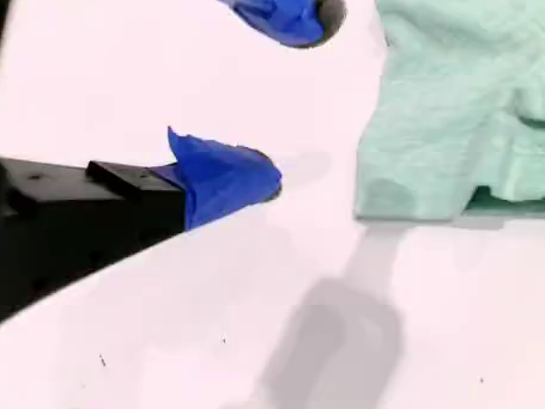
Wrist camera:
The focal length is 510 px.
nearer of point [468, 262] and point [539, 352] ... point [539, 352]
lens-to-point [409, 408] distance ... 15 centimeters
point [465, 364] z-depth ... 14 centimeters
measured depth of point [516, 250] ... 14 centimeters
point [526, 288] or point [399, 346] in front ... point [526, 288]
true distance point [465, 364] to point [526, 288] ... 3 centimeters
